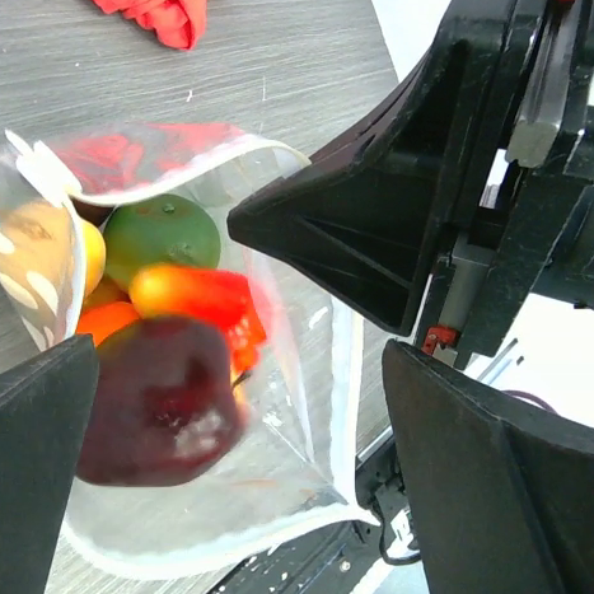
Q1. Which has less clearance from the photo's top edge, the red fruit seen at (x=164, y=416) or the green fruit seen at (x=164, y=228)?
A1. The green fruit

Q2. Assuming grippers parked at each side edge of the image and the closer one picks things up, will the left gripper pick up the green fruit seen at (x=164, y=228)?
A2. Yes

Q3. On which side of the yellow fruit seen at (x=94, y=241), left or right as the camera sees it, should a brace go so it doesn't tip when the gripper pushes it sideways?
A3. Left

